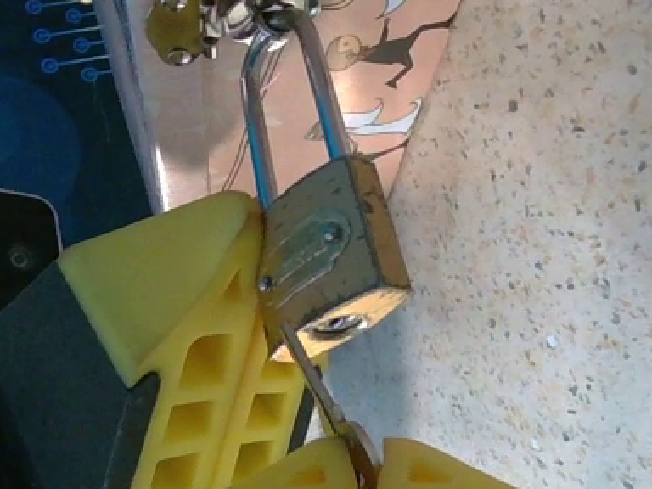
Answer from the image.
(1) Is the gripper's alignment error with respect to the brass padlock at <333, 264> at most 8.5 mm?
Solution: no
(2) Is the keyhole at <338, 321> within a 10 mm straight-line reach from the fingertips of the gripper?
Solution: no
